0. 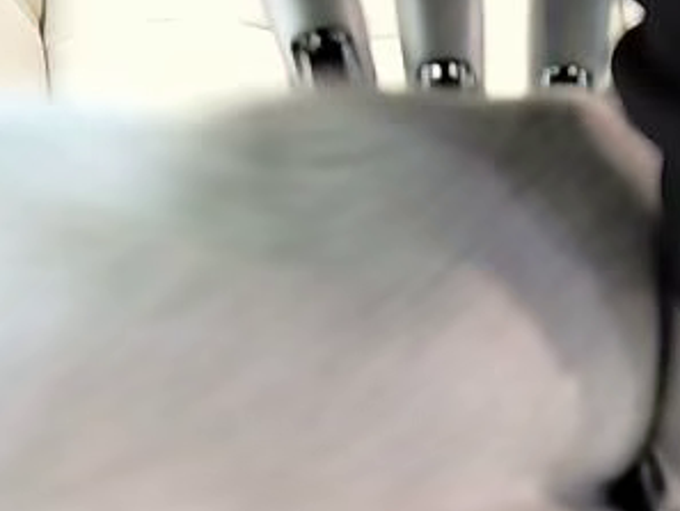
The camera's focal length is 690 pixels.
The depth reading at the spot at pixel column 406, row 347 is 8.3 centimeters.
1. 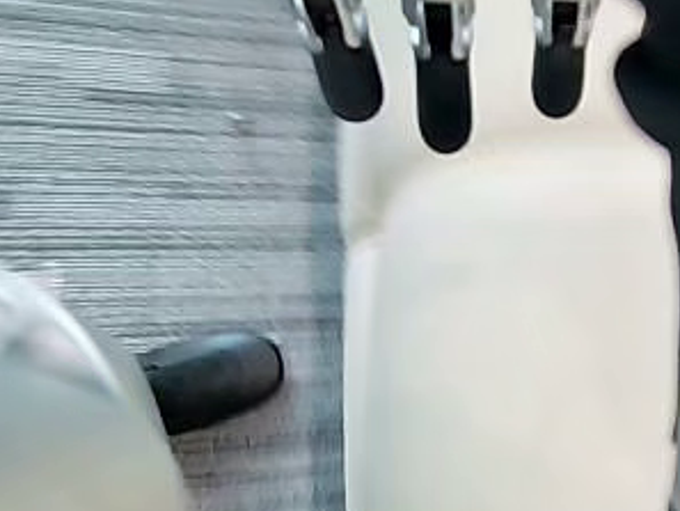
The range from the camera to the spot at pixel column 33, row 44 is 65.1 centimeters.
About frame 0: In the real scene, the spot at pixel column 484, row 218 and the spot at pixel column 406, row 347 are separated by 2.0 centimeters, point to point.
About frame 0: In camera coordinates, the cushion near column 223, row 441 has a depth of 8.4 centimeters.
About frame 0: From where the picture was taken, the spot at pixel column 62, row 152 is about 9.8 centimeters away.
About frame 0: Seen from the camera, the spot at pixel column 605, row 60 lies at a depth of 13.6 centimeters.
